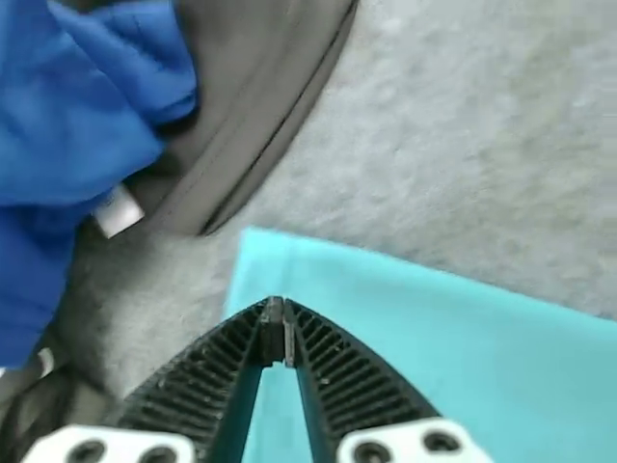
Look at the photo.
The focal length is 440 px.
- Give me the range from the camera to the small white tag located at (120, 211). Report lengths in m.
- About 0.151 m.
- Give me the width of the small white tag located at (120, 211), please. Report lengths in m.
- About 0.015 m.
